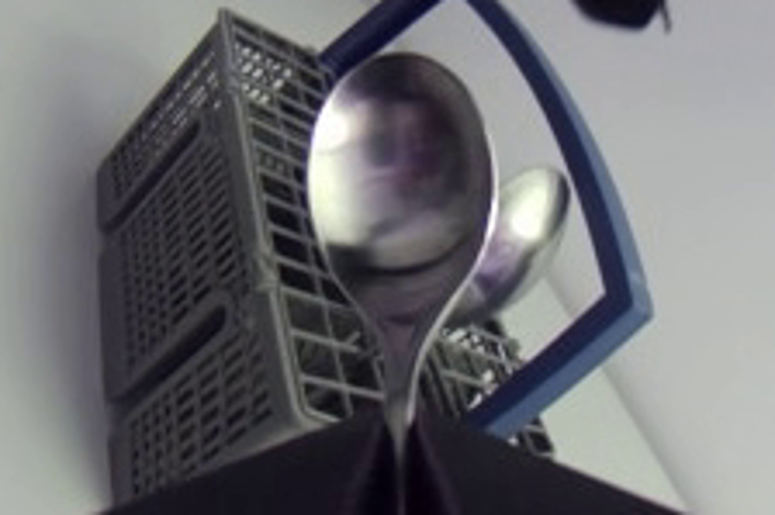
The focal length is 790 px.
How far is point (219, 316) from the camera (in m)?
0.283
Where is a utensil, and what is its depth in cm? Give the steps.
Position in the image: (534, 191)
Opposite edges: (490, 316), (548, 171)
Size in the image = √((548 − 490)² + (316 − 171)²) = 156 px
True size ≈ 5.2 cm
Distance = focal length × true size ÷ size in the image = 790 × 5.2 ÷ 156 = 26.3 cm
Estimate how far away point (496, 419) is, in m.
0.259
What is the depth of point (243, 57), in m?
0.355
